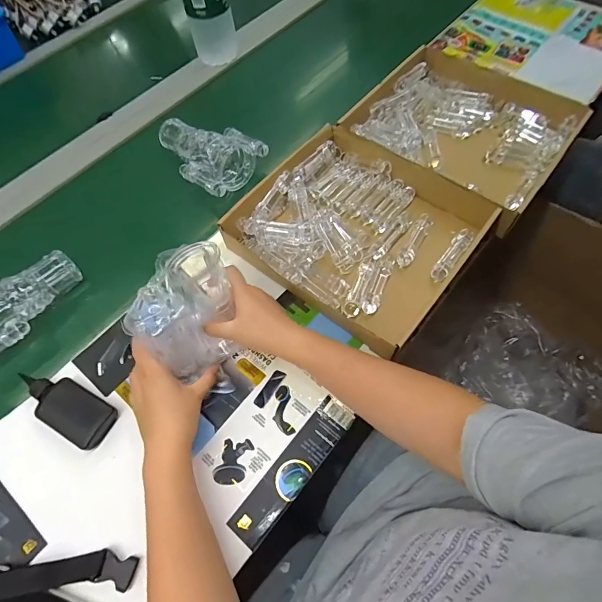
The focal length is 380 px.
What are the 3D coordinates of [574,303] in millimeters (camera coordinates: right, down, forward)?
(618, 6, 858)

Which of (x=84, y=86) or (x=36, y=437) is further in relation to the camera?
(x=84, y=86)

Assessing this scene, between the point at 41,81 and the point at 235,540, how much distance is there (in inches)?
66.29

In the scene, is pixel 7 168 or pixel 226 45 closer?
pixel 226 45

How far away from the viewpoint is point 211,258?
1.412 feet

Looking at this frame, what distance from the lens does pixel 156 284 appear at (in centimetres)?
40.5

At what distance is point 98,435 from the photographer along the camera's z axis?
45.0cm

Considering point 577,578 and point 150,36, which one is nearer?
point 577,578

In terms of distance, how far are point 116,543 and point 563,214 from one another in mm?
889

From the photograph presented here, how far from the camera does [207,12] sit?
729 mm

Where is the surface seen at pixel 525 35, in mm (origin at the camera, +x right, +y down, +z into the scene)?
(494, -583, 834)

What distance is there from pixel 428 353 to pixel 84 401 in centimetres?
75.5

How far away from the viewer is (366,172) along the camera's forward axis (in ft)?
2.054

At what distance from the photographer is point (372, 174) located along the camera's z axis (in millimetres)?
625

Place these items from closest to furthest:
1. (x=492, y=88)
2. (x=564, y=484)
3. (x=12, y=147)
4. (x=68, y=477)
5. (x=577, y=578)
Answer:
(x=577, y=578) → (x=564, y=484) → (x=68, y=477) → (x=492, y=88) → (x=12, y=147)

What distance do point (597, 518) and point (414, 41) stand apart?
1.194 metres

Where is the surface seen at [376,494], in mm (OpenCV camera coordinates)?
(107, 275, 539)

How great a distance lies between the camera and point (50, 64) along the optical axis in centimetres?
137.0

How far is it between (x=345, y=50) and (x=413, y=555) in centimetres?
122.9

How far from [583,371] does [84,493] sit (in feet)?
3.185

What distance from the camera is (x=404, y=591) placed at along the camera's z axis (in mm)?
281

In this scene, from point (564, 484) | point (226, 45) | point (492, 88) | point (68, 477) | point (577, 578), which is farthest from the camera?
point (226, 45)

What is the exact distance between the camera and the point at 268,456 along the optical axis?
1.462ft
